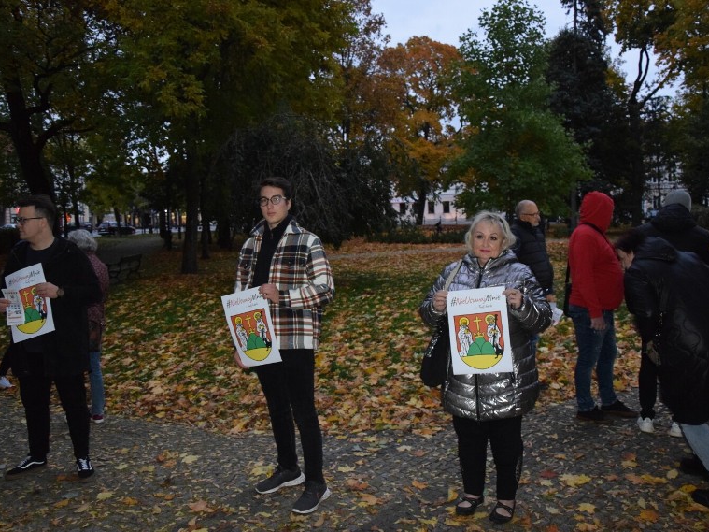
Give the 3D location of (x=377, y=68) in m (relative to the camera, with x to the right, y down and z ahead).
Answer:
(1.41, -11.94, 37.85)

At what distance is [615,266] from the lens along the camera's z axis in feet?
17.5

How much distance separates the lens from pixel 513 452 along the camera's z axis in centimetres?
370

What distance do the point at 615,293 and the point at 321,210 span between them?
8955 millimetres

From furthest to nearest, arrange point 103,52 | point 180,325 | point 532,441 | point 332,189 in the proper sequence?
point 103,52 → point 332,189 → point 180,325 → point 532,441

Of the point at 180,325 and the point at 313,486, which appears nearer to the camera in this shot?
the point at 313,486

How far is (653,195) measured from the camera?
57.4 metres

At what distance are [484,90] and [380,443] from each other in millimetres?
17405

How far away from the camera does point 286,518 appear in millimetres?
4056

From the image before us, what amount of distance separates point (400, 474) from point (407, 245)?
27899 mm

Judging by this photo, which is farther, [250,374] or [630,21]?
[630,21]

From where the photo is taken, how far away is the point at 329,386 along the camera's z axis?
7.32 meters

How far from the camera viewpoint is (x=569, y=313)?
5.56 m

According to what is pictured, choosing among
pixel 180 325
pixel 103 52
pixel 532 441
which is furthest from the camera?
pixel 103 52

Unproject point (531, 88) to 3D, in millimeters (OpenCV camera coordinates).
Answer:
(5686, -5718, 20164)

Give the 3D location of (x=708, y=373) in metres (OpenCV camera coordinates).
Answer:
(2.15, 0.65, 3.81)

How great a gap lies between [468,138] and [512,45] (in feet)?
11.2

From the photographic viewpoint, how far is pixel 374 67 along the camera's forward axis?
37.8m

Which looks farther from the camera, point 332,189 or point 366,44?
point 366,44

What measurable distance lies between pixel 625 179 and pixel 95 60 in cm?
3232

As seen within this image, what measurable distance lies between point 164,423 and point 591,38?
129 feet

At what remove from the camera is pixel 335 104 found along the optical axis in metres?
20.9

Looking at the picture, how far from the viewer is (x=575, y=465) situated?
4.68 metres
